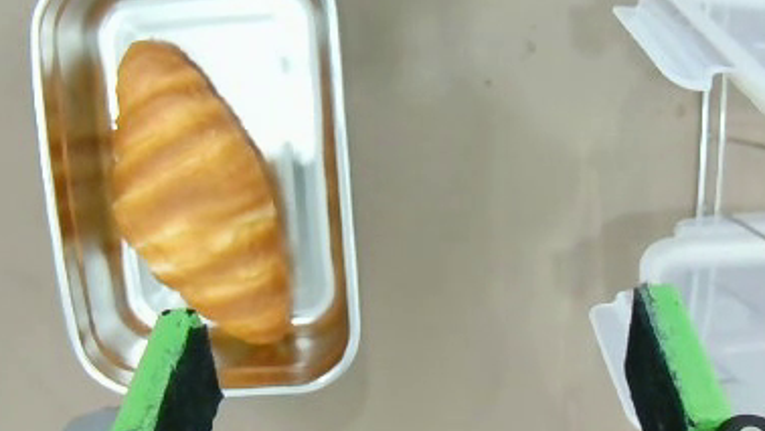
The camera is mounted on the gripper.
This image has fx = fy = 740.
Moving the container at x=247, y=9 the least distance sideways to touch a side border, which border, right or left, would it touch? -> left
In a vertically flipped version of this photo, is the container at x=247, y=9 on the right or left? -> left
